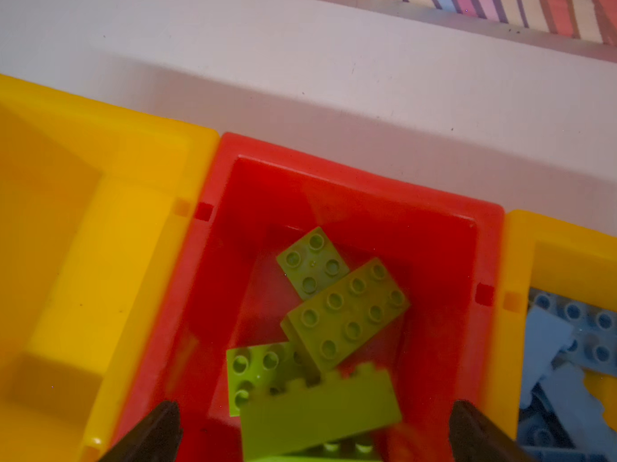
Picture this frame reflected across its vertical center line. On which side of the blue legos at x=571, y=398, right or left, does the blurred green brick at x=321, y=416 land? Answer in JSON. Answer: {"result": "right"}
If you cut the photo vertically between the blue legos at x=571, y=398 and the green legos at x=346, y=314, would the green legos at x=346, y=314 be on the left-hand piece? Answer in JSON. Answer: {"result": "yes"}
